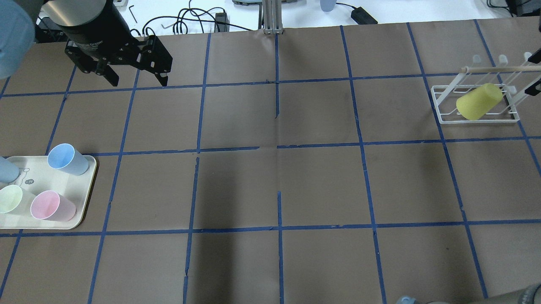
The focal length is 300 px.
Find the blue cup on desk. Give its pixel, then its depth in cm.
(326, 5), 118.4 cm
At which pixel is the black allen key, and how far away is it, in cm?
(129, 7), 129.1 cm
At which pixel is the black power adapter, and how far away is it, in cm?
(358, 14), 117.2 cm
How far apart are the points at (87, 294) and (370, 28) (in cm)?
118.3
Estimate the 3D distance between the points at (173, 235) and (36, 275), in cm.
36.4
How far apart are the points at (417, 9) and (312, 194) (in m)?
0.91
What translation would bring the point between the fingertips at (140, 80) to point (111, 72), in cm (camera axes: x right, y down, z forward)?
-4.4, -1.1, -1.7
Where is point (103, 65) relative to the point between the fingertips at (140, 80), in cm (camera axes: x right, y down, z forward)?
-2.8, -0.7, -6.9
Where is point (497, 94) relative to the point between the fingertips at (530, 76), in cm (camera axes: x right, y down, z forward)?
1.9, 1.6, 11.8
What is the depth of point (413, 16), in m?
1.17
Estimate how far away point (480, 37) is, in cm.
100.1
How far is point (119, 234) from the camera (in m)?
0.80
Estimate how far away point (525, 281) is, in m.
0.70
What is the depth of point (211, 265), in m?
0.76
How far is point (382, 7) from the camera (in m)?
1.20
